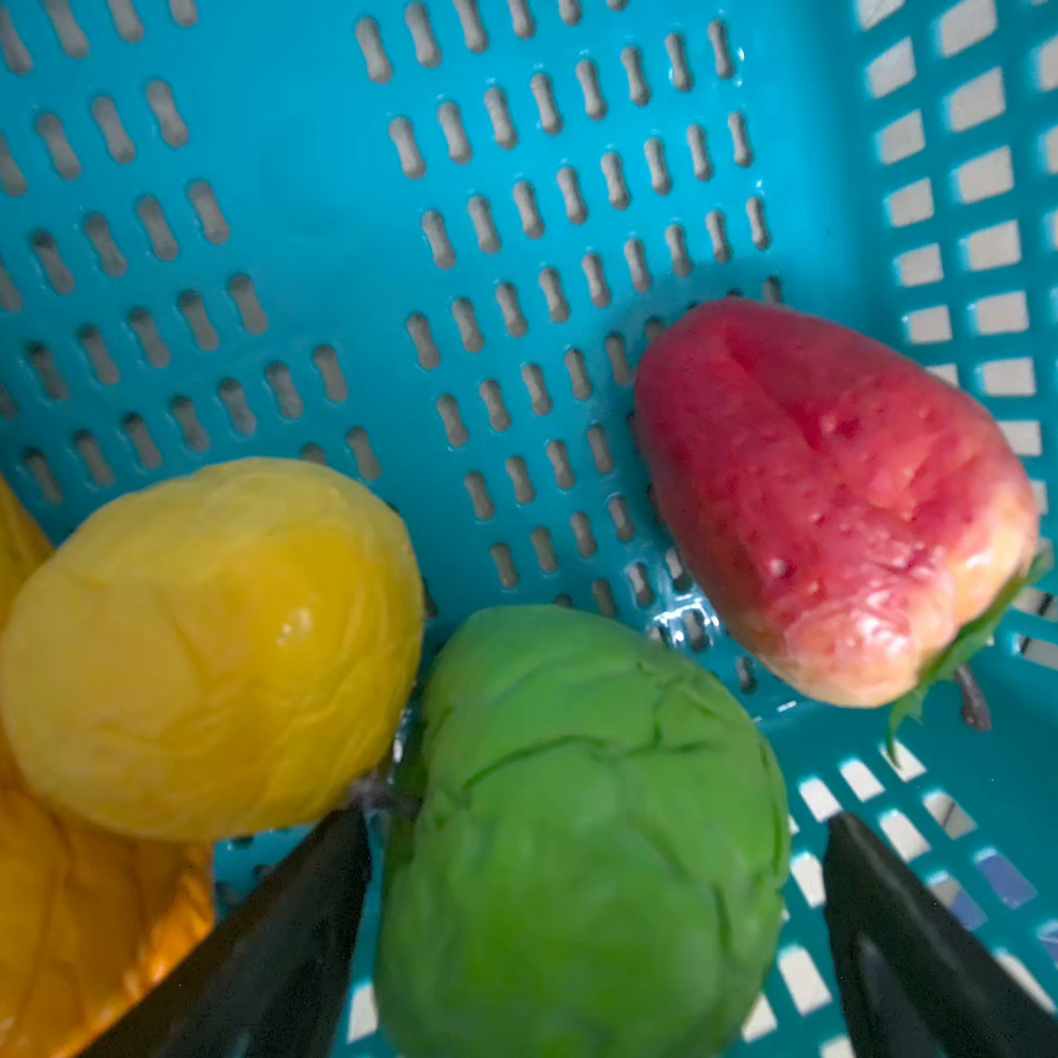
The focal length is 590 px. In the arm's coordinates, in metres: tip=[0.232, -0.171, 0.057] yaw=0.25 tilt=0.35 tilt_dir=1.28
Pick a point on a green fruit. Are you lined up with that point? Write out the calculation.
Green fruit: pixel (587, 868)
Where the gripper would land: (588, 853)
Gap right in the image ≈ -0.004 m
Gap up in the image ≈ 0.016 m (as if seen from straight overhead; perspective puts the point's pixel below the landing spot)
Image right, in the arm's axes = (cos(yaw), sin(yaw)) = (cos(0.25), sin(0.25)) = (0.969, 0.247)
Image up, in the arm's axes = (-sin(yaw), cos(yaw)) = (-0.247, 0.969)
Move = gap right × image right + gap up × image up = -0.004 × (0.969, 0.247) + 0.016 × (-0.247, 0.969) = (-0.008, 0.015) m
Target = tip + move = (0.232, -0.171) + (-0.008, 0.015) = (0.224, -0.156) m
Length of the move = √((-0.008)² + 0.015²) = 0.017 m
Lined up (within 0.02 m)? 0.017 < 0.02, so yes
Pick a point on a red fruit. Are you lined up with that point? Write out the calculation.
Red fruit: pixel (846, 504)
Where the gripper would land: (588, 853)
Gap right in the image ≈ 0.043 m
Gap up in the image ≈ 0.051 m
Image right, in the arm's axes = (cos(yaw), sin(yaw)) = (cos(0.25), sin(0.25)) = (0.969, 0.247)
Image up, in the arm's axes = (-sin(yaw), cos(yaw)) = (-0.247, 0.969)
Move = gap right × image right + gap up × image up = 0.043 × (0.969, 0.247) + 0.051 × (-0.247, 0.969) = (0.029, 0.060) m
Target = tip + move = (0.232, -0.171) + (0.029, 0.060) = (0.261, -0.111) m
Length of the move = √(0.029² + 0.060²) = 0.067 m
Lined up (within 0.02 m)? 0.067 ≥ 0.02, so no
